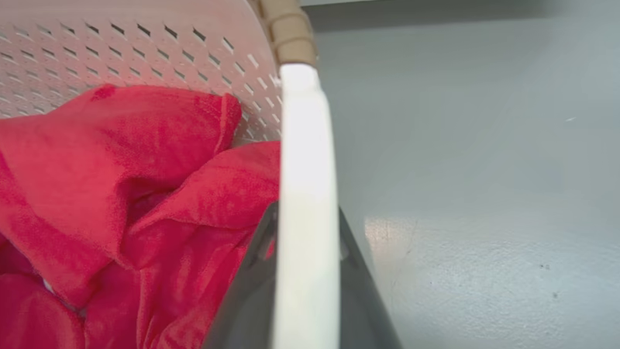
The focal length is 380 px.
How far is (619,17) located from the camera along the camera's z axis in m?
0.206

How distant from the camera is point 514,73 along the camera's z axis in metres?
0.212

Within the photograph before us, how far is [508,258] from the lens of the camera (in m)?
0.187

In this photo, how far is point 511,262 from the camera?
0.186 meters

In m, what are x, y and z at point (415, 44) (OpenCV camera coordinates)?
(0.062, -0.076, 0.230)

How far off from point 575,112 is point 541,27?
0.053 meters

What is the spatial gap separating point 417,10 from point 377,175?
0.106 m

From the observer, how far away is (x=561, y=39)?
0.691 ft

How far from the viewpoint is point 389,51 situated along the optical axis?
0.231 metres

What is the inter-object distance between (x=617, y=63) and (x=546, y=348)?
0.153 m

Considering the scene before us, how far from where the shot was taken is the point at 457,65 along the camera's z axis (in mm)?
221

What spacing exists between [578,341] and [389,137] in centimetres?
13.6

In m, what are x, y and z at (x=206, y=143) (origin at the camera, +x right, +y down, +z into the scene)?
(-0.044, -0.013, 0.166)

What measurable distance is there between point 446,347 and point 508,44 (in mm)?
168

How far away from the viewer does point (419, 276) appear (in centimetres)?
19.3

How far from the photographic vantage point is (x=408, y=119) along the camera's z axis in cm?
21.8

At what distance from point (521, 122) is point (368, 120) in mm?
82

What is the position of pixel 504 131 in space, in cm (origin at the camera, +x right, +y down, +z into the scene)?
(10.5, -2.3, 20.5)
